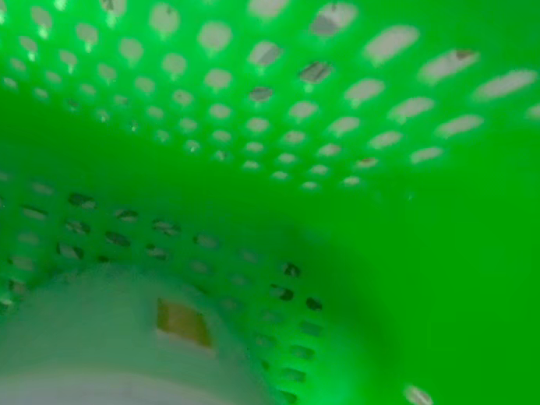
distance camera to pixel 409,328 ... 141 mm
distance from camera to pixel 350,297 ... 152 mm
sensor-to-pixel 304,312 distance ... 152 mm
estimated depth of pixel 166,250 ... 141 mm
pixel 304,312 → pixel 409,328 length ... 27 mm
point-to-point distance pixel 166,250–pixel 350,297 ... 52 mm
